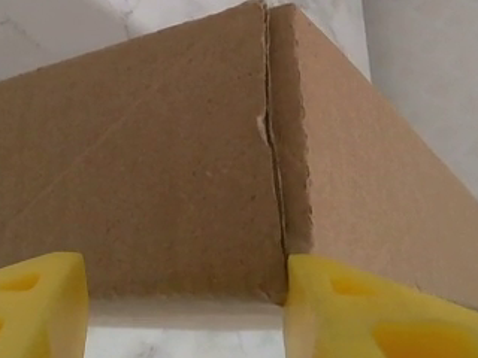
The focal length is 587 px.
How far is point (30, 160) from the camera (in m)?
0.126
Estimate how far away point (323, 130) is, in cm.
10.5
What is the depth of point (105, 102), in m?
0.119
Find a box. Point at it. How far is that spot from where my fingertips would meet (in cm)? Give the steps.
Where the fingertips would meet: at (184, 284), depth ≈ 9.5 cm
Box: at (75, 178), depth ≈ 11.6 cm
Forward = object depth − fingertip depth = 11.6 − 9.5 = 2.1 cm
Right of the fingertips ≈ -2.1 cm
Down from the fingertips ≈ -1.4 cm
Distance = √(forward² + right² + down²) = √(2.1² + (-2.1)² + (-1.4)²) = 3.3 cm
